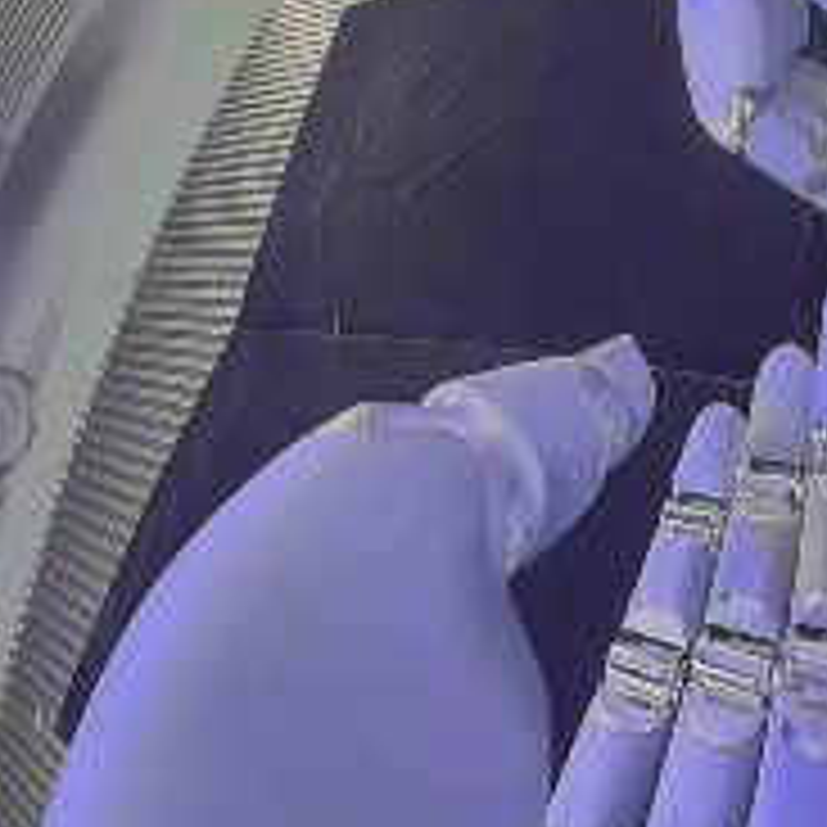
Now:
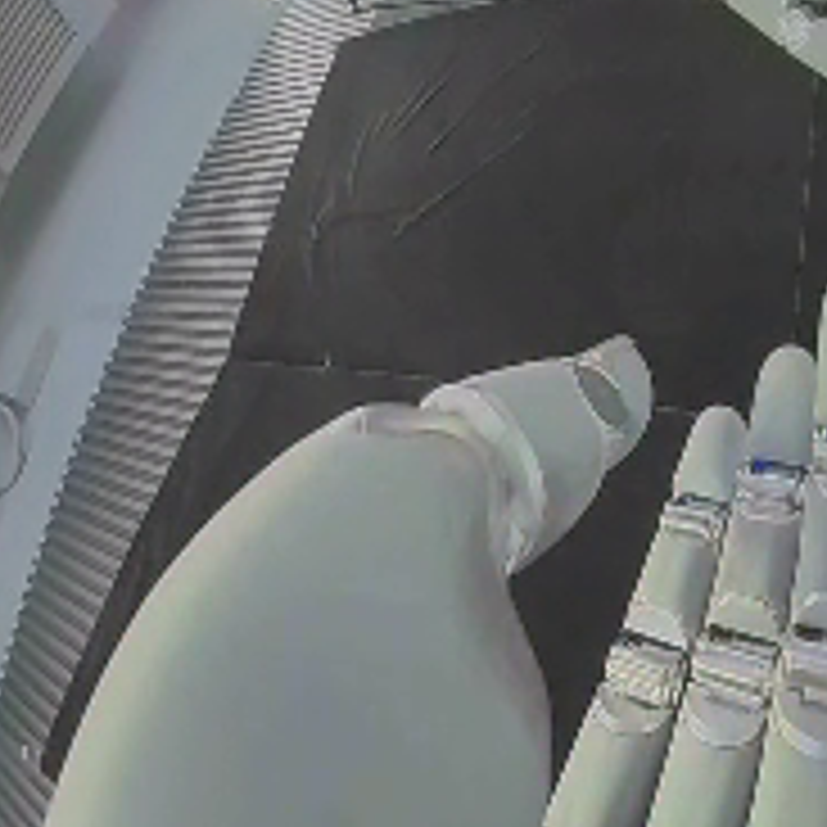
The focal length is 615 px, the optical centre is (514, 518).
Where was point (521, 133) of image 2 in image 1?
[527, 97]
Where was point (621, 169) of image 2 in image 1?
[627, 133]
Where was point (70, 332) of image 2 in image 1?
[77, 303]
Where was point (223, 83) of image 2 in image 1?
[227, 52]
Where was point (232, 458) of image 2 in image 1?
[242, 424]
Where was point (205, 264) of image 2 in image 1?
[211, 233]
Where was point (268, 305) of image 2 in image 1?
[276, 272]
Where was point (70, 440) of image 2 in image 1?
[78, 411]
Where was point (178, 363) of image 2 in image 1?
[186, 332]
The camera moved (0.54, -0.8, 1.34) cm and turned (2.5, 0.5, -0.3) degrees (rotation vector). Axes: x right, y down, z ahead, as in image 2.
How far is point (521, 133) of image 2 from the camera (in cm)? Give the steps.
Match in image 1: (527, 97)
Lens distortion: too large to triangulate
Depth by eye ≈ 104.8 cm
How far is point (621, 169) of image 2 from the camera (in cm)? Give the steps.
Match in image 1: (627, 133)
Lens distortion: too large to triangulate
Depth by eye ≈ 94.7 cm
